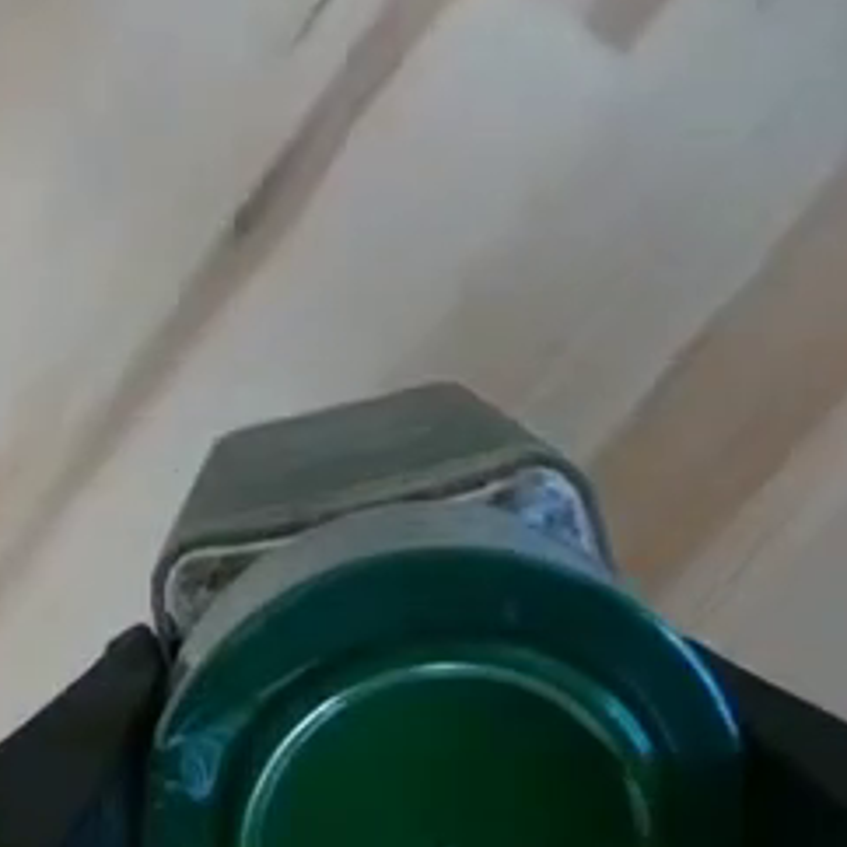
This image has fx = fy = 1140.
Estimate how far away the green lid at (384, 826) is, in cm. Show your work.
Physical size ≈ 4.2 cm
Endpoints: (148, 826), (736, 826)
Apparent size = 736 − 148 = 588 px
Distance from the camera = focal length × physical size ÷ apparent size = 1140 × 4.2 ÷ 588 = 8.1 cm
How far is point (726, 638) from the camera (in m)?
0.24
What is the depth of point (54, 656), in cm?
26.1
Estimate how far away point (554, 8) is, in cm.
21.3
